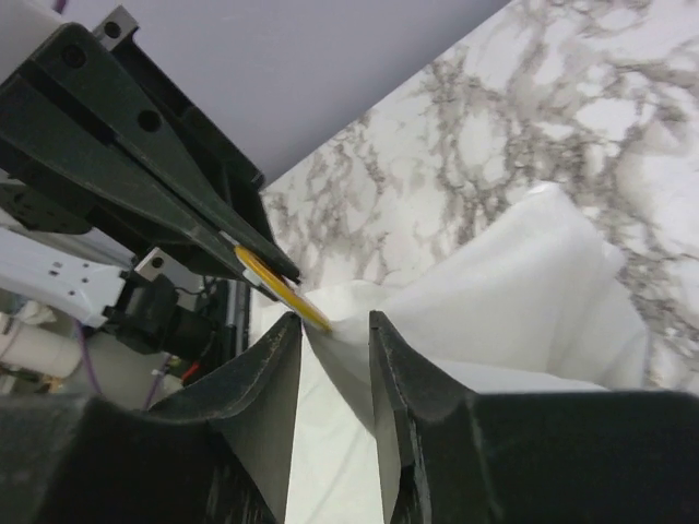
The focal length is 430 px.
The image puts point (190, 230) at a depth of 16 cm.
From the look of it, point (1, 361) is 78 cm from the camera.
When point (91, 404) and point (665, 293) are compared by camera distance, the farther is point (665, 293).
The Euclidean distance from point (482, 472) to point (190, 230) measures 14 cm.
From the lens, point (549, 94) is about 42 cm away.
